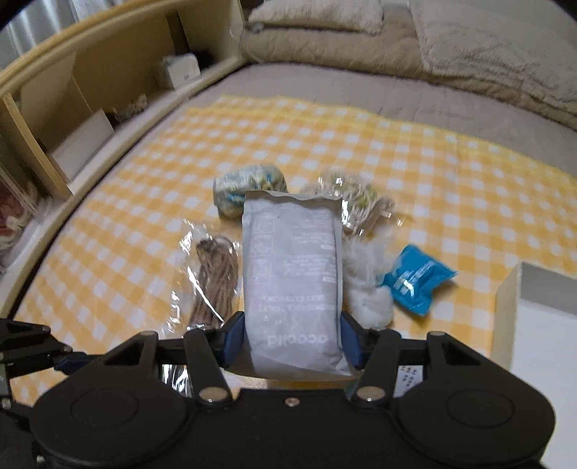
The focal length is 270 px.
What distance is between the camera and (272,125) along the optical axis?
41.8cm

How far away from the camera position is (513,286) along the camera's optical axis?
16.4 cm

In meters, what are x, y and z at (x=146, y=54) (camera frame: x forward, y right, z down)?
(0.566, -0.452, -0.601)

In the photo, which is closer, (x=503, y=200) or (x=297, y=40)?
(x=503, y=200)

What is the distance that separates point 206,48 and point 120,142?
20.94 inches

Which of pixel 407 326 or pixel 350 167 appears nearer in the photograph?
pixel 407 326

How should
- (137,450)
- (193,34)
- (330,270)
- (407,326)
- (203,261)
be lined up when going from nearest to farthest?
(137,450) → (330,270) → (407,326) → (203,261) → (193,34)

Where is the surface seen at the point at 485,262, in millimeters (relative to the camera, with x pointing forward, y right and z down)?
(227, 199, 13)

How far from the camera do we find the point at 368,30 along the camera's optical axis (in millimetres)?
521

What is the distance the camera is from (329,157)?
35.7 centimetres

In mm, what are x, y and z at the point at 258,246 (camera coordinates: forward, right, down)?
(143, -19, -2)

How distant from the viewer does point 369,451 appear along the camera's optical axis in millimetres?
38

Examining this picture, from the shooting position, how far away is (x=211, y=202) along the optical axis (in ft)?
1.06

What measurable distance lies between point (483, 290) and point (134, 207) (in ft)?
1.44

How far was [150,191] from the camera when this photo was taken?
1.144ft

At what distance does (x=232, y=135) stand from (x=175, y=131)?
5.39 inches

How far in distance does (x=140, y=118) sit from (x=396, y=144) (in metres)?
0.55

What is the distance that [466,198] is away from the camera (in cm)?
28.1

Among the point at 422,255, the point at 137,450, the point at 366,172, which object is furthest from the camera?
the point at 366,172

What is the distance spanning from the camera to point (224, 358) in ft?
0.30

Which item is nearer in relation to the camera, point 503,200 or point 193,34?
point 503,200

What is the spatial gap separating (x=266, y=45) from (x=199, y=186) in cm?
56.5

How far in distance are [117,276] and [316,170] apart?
28.4 cm
